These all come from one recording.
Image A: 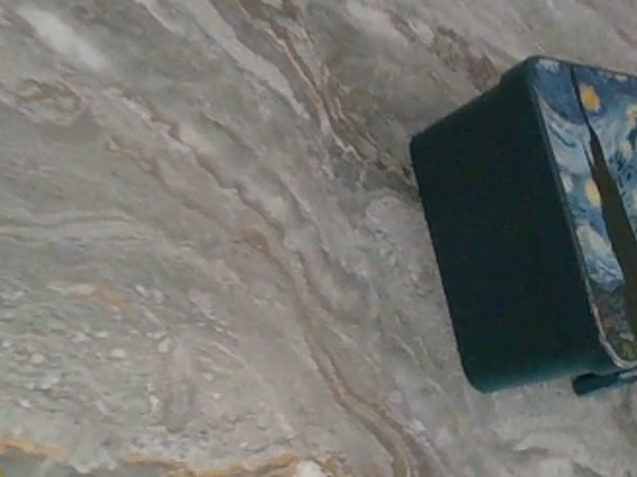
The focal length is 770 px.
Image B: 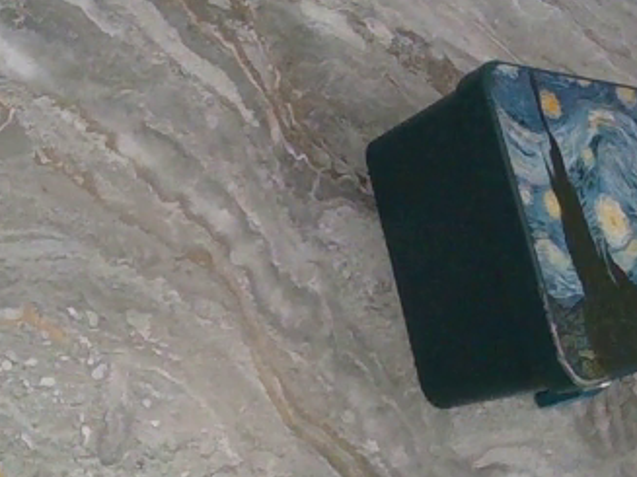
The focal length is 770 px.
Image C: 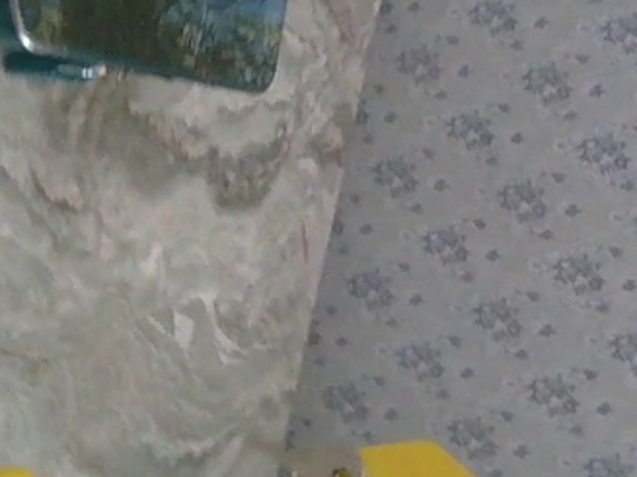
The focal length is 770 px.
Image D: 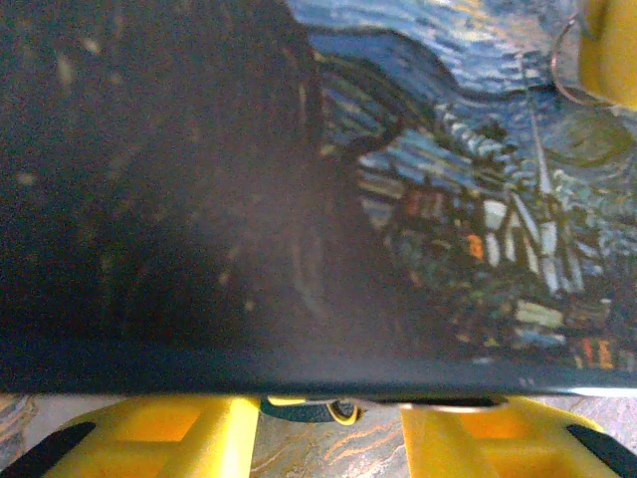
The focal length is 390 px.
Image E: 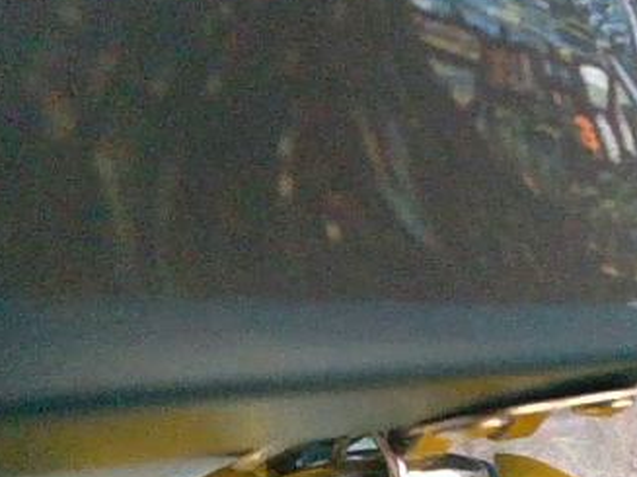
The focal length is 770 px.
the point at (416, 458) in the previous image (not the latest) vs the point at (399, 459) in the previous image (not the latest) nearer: the point at (416, 458) in the previous image (not the latest)
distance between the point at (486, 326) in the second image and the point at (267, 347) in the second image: 83 mm
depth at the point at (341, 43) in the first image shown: 351 mm
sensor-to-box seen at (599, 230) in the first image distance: 290 mm
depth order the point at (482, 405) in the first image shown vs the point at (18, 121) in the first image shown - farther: the point at (482, 405) in the first image shown
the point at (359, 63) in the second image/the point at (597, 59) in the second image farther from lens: the point at (597, 59) in the second image
